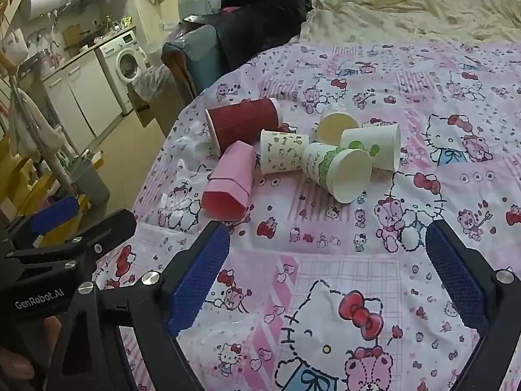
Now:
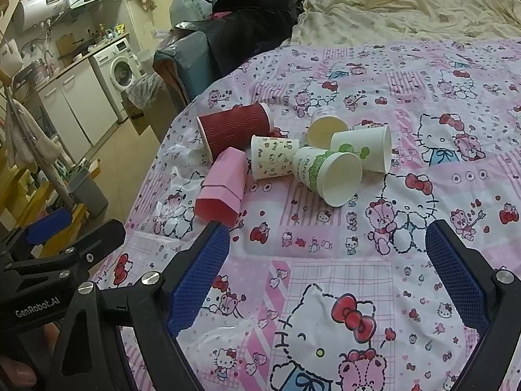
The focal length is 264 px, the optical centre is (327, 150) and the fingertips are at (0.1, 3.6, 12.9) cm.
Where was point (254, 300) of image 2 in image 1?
[260, 294]
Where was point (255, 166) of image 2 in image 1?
[264, 160]
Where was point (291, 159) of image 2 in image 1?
[300, 154]
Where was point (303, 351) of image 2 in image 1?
[310, 348]
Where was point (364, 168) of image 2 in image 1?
[374, 165]
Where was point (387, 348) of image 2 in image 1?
[394, 346]
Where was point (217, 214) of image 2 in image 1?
[224, 207]
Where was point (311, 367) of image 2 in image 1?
[318, 364]
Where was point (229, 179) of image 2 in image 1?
[237, 172]
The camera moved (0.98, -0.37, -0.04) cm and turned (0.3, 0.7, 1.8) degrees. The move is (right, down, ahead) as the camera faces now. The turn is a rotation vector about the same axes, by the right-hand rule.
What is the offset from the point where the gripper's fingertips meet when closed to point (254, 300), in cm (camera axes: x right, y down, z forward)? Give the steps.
Same point in image 1: (260, 294)
Lens distortion: too large to triangulate
Depth by eye ≈ 25.8 cm
Right of the camera ≈ -8.3 cm
Down from the camera ≈ 17.1 cm
Offset = (right, down, depth) - fingertips = (-8.3, 17.1, 25.8) - (0.1, 3.6, 12.9) = (-8.4, 13.5, 12.9) cm
Between the fingers? no
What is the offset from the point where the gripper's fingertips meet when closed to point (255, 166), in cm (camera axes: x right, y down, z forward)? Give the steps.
Same point in image 1: (264, 160)
Lens distortion: small
Corrected for the turn = (264, 160) rotated by (-0.3, -0.7, -1.8) degrees = (261, 163)
Disparity in x = 261 - 255 = 6 px, too small to triangulate
Depth by eye ≈ 37.2 cm
Right of the camera ≈ -10.4 cm
Down from the camera ≈ 2.3 cm
Offset = (right, down, depth) - fingertips = (-10.4, 2.3, 37.2) - (0.1, 3.6, 12.9) = (-10.5, -1.3, 24.3) cm
Between the fingers? no
